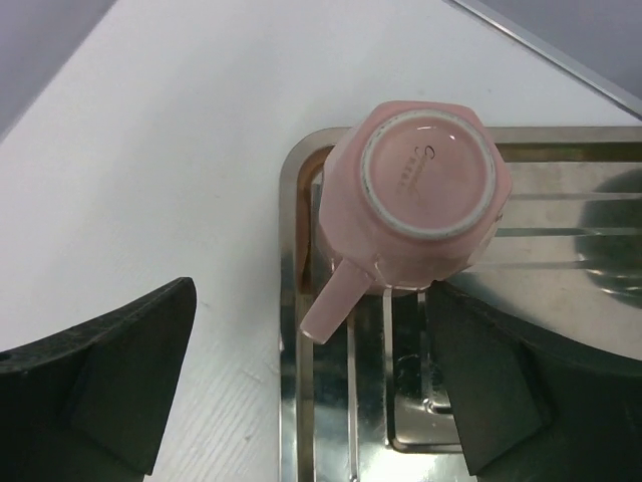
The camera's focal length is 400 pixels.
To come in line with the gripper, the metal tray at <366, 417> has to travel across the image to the left.
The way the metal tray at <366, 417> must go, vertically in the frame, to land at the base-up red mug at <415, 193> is up.
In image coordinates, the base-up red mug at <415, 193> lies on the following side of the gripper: right.
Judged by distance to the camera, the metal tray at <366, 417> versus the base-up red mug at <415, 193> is farther.
